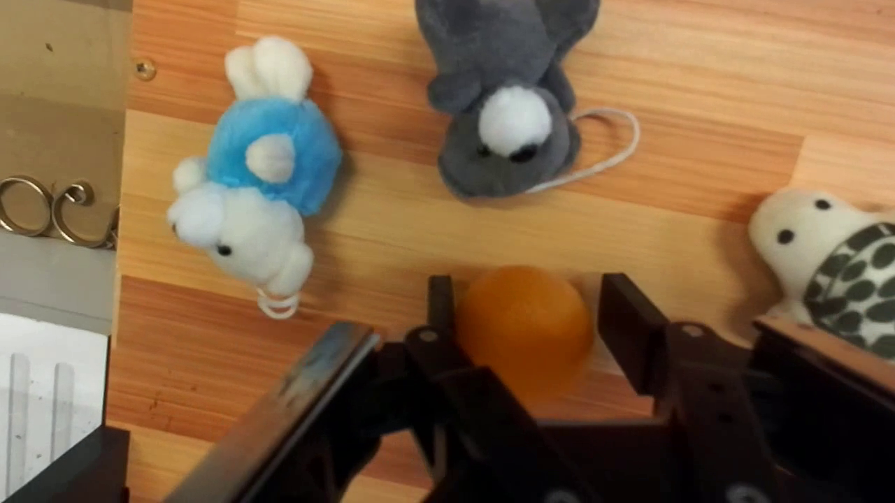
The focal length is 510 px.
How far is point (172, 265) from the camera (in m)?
0.196
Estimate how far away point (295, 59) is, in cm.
15.8
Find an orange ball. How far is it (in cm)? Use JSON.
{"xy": [525, 325], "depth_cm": 14.9}
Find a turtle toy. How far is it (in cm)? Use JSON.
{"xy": [839, 265], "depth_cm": 14.7}
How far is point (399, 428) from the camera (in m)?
0.120
